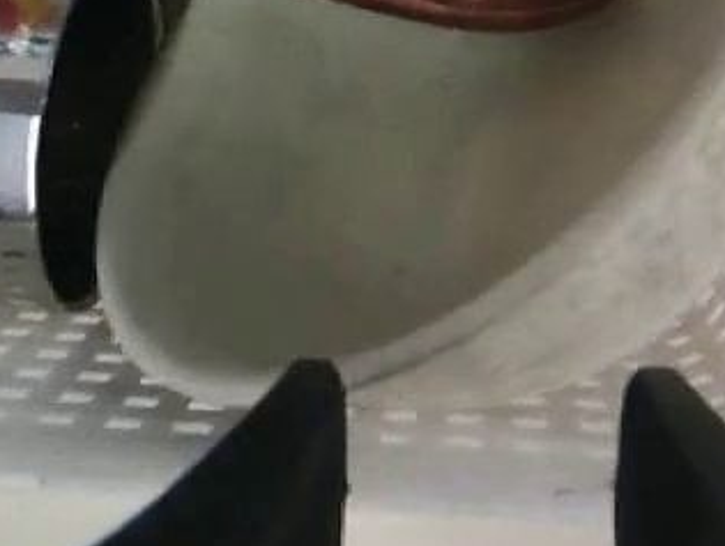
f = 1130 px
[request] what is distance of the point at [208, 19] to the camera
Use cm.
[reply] The point at [208, 19] sits about 19.2 centimetres away.
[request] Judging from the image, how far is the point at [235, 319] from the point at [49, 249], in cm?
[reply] Around 3.2 centimetres, point to point.
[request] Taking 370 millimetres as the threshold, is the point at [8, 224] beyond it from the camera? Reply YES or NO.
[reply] NO
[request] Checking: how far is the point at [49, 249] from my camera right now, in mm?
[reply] Around 182 millimetres.
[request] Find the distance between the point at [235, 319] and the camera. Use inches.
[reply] Maybe 6.9 inches.
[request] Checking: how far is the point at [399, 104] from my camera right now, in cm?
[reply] The depth is 19.1 centimetres.
